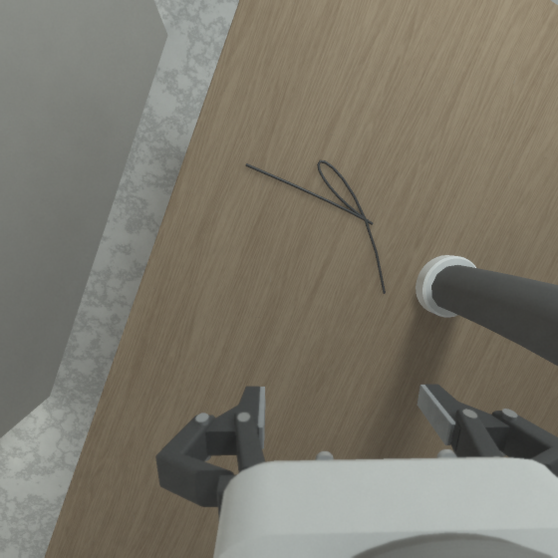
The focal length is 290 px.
In camera coordinates, the point at (437, 36) has a depth of 14.7 in.
Measured from the camera, the point at (306, 447) is 17.9 in away.
By my estimate, the point at (195, 414) is 16.7 in from the camera.
Measured from the camera, the point at (380, 115) is 15.1 in away.
The range from the camera to the point at (91, 480) is 16.6 in.
